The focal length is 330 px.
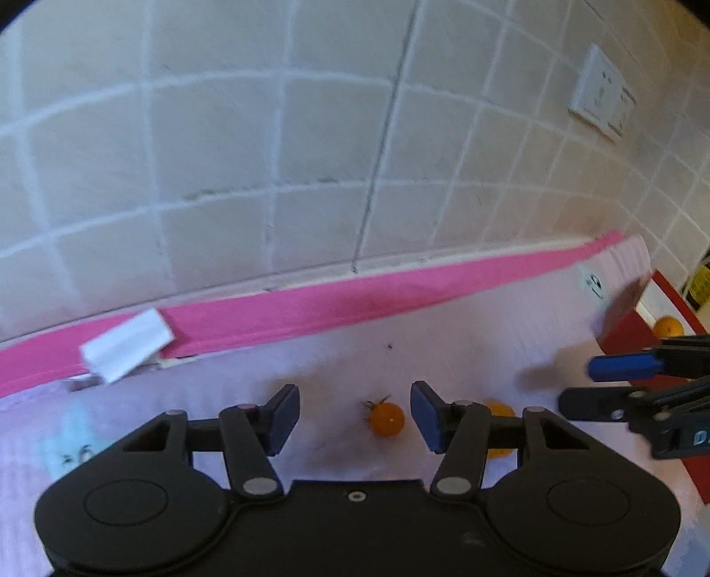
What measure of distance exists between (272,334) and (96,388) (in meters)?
0.13

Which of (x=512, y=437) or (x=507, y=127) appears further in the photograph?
(x=507, y=127)

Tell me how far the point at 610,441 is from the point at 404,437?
0.22 metres

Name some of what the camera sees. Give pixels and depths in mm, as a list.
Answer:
- small tomato [387, 418]: 193 mm

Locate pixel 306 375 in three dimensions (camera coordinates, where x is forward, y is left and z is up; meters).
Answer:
(0.211, 0.033, -0.042)

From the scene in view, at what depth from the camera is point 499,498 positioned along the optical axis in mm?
53

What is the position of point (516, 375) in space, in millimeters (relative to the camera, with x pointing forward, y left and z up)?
(254, -136, -55)

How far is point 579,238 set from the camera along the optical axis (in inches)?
17.96

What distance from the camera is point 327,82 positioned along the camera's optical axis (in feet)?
0.50

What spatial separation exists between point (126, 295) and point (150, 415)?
83 millimetres

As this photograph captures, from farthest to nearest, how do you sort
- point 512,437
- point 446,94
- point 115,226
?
point 446,94 > point 115,226 > point 512,437

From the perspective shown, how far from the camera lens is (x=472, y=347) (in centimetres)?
26.3

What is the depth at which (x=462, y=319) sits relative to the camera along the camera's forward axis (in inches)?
11.09

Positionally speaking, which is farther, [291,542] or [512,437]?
[512,437]

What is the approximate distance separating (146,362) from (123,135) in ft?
0.46

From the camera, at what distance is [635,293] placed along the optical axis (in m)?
0.35

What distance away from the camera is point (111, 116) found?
0.355 ft

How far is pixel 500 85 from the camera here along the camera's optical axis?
0.636 ft
